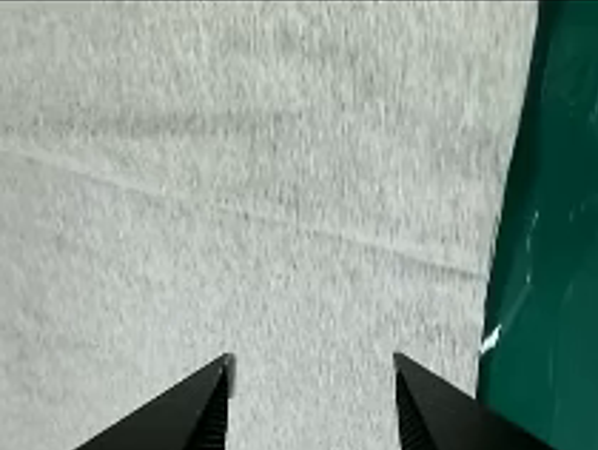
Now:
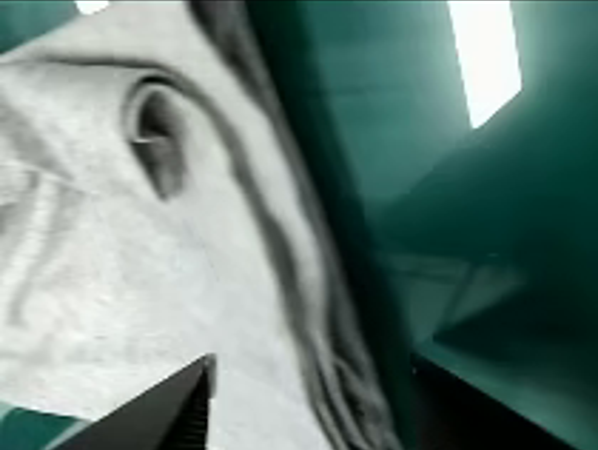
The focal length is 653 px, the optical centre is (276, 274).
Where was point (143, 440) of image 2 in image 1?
on the gripper
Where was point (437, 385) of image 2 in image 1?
on the gripper
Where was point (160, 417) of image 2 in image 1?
on the gripper
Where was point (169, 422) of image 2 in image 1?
on the gripper
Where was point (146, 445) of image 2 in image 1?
on the gripper
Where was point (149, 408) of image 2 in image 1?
on the gripper
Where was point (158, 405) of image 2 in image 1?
on the gripper
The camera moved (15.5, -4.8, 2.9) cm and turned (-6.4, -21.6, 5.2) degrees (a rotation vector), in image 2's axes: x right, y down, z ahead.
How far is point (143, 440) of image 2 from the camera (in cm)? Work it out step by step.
Match in image 1: it moves with the camera, so can't triangulate
Depth ≈ 11.8 cm
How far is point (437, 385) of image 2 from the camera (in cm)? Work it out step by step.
Match in image 1: it moves with the camera, so can't triangulate
Depth ≈ 14.2 cm
